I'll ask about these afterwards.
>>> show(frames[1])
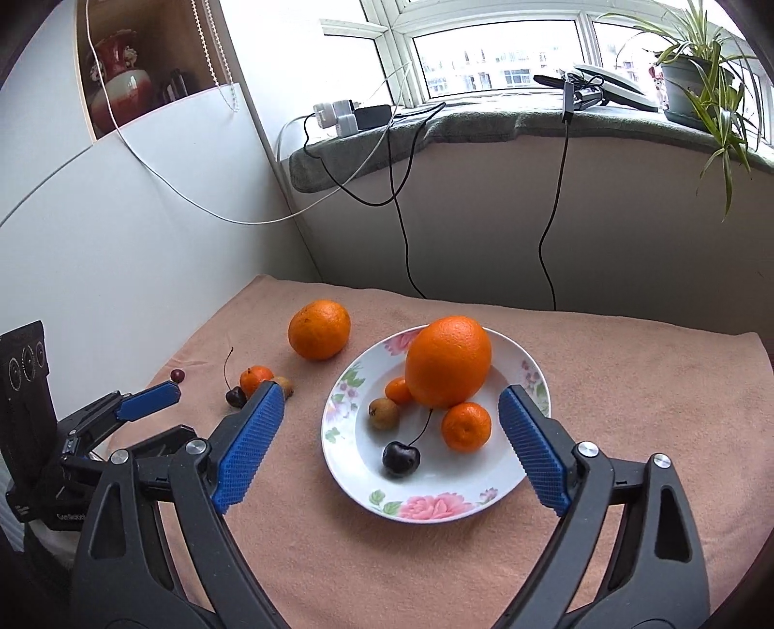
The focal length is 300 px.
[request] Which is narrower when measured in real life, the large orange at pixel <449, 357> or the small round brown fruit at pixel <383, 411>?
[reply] the small round brown fruit
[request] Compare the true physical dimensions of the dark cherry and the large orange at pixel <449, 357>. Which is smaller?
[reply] the dark cherry
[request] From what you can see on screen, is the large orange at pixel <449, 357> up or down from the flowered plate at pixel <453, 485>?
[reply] up
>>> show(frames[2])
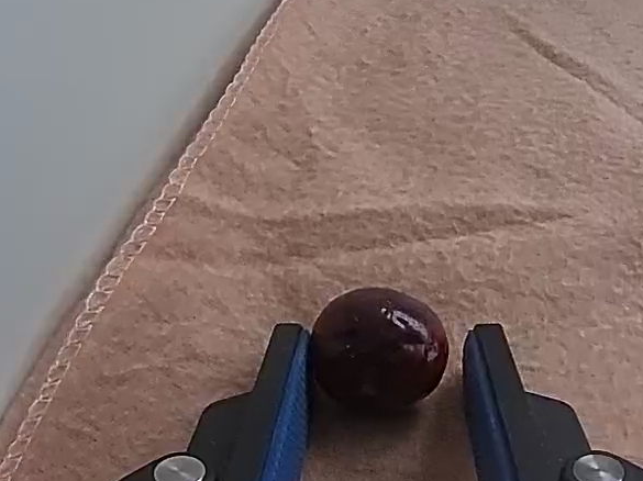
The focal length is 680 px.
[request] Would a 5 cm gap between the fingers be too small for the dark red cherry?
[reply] no
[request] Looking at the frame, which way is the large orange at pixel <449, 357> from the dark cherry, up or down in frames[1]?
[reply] up
